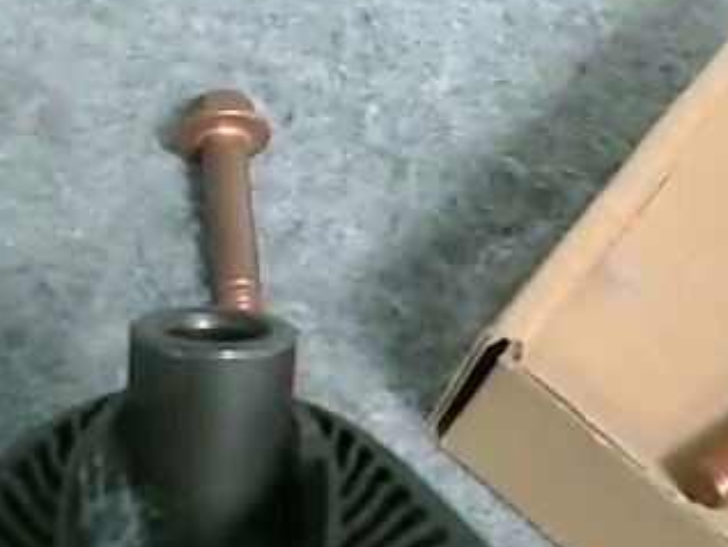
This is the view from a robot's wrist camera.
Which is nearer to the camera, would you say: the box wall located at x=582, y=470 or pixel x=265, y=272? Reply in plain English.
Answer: Closer: the box wall located at x=582, y=470
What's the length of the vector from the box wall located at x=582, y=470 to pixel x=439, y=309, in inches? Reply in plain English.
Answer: My estimate is 2 in.
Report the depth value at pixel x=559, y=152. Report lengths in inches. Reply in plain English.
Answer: Around 10 in.
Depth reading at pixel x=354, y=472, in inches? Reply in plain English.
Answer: Approximately 4 in.
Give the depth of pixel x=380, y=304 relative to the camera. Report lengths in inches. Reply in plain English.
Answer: Its depth is about 8 in.
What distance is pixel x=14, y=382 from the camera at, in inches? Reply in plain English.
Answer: Close to 7 in.
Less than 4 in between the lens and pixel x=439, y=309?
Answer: no
